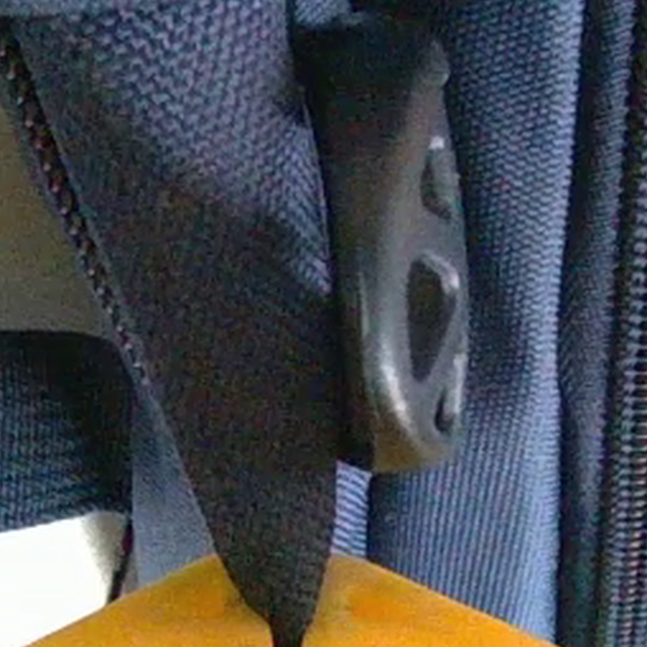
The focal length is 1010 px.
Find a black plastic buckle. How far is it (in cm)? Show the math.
Position in the image: (375, 72)
Edge pixels: (367, 15), (418, 468)
Size in pixels = sqrt((418 - 367)^2 + (468 - 15)^2) = 456 px
Actual size: about 3.5 cm
Depth = focal length * actual size / size in pixels = 1010 * 3.5 / 456 = 7.8 cm
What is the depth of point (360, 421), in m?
0.076
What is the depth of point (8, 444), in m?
0.121
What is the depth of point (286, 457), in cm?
7.5
